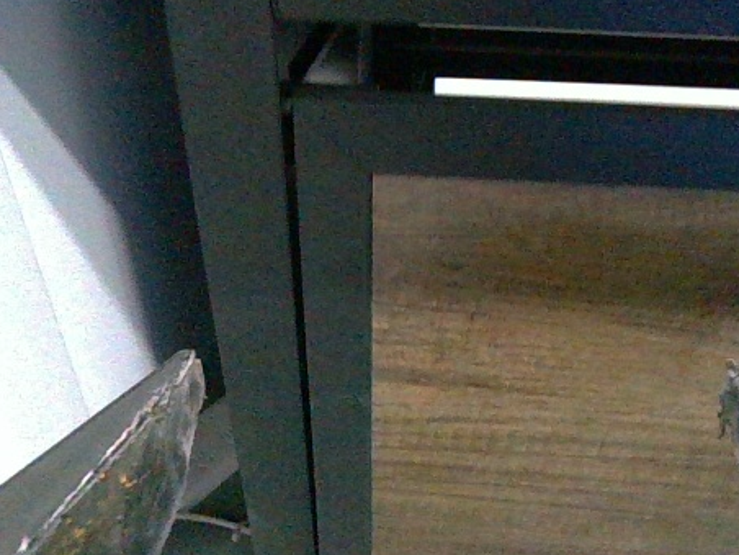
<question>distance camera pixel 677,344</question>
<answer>Around 26.3 cm.</answer>
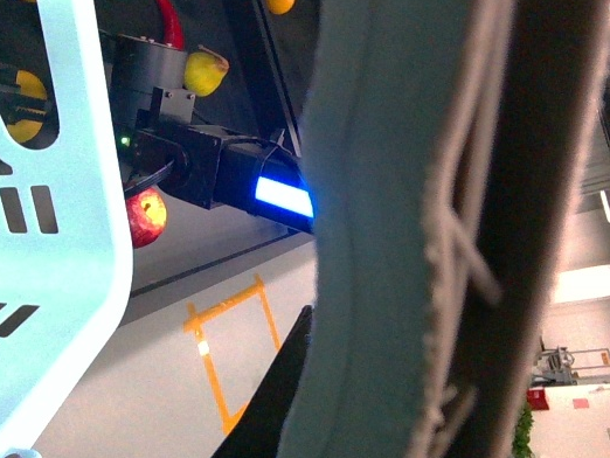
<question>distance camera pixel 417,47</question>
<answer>Around 7.1 cm.</answer>
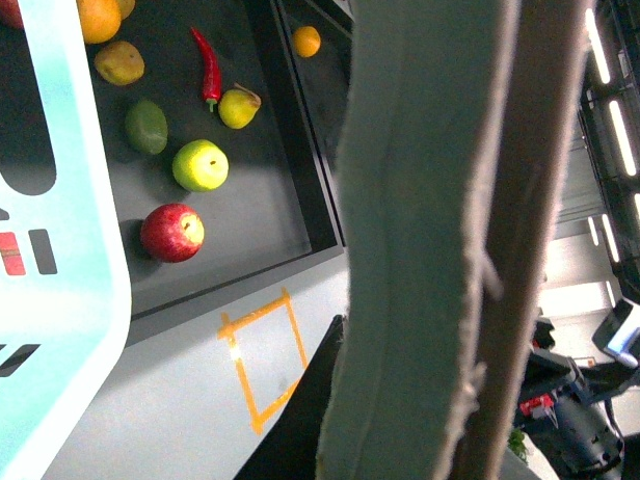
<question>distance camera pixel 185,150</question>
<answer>Around 62.9 cm.</answer>
